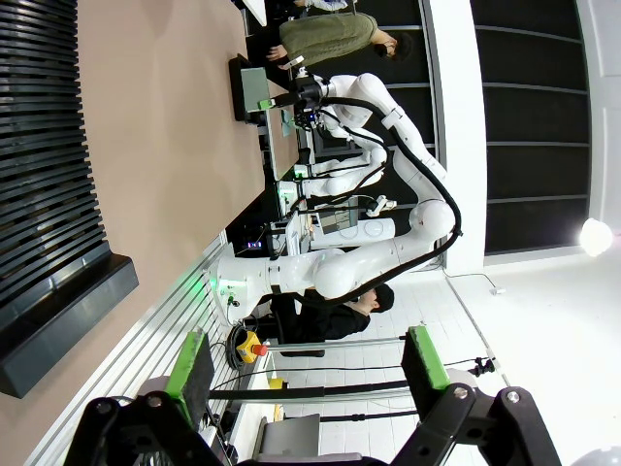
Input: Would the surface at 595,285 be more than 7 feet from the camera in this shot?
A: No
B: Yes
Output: B
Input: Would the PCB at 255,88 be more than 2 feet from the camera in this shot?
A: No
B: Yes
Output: B
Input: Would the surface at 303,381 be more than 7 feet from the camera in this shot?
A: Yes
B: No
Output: A
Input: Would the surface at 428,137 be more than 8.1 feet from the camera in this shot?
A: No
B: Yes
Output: B
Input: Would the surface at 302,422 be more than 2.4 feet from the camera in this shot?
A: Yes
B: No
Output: A
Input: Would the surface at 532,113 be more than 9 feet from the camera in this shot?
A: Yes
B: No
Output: A
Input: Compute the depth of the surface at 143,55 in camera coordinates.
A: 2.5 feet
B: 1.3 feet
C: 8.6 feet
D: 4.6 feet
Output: B
